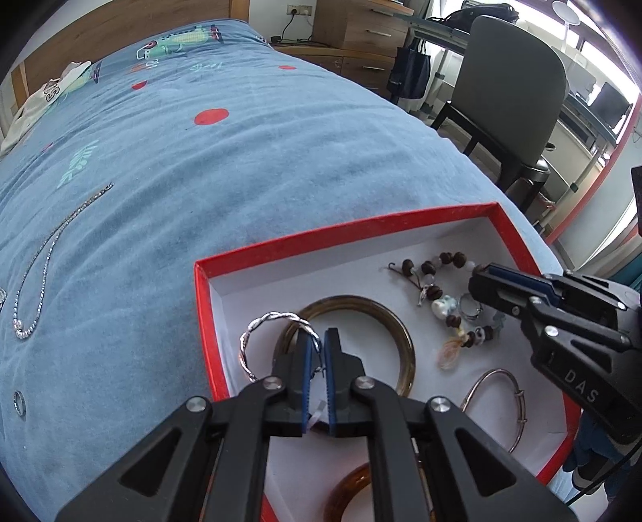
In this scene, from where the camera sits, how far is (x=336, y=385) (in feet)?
0.26

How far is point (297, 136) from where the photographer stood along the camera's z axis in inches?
8.35

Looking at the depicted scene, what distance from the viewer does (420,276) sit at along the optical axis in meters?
0.15

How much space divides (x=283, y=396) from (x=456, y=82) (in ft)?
3.41

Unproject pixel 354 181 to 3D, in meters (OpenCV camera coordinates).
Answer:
(0.029, -0.071, 0.187)

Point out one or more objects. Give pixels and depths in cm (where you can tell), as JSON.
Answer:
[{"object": "small ring", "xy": [19, 402]}, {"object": "brown bangle", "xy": [401, 345]}, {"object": "silver chain necklace", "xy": [44, 257]}, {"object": "red box", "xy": [201, 289], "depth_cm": 9.7}, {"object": "twisted silver bracelet", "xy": [257, 329]}]

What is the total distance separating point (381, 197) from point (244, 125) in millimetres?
166

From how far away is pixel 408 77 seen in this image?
1.03m

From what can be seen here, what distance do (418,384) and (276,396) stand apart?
8.6 centimetres

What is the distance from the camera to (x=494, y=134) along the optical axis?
1.889 ft

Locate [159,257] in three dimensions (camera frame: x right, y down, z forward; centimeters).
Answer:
(-10.2, -0.8, 13.5)

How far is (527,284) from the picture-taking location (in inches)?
4.26

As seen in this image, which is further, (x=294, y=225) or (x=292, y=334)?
(x=294, y=225)

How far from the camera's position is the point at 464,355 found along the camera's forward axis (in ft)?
0.42

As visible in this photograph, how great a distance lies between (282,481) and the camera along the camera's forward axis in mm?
86

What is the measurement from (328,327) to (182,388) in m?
0.09

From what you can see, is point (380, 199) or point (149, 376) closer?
point (149, 376)

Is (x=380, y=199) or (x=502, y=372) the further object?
(x=380, y=199)
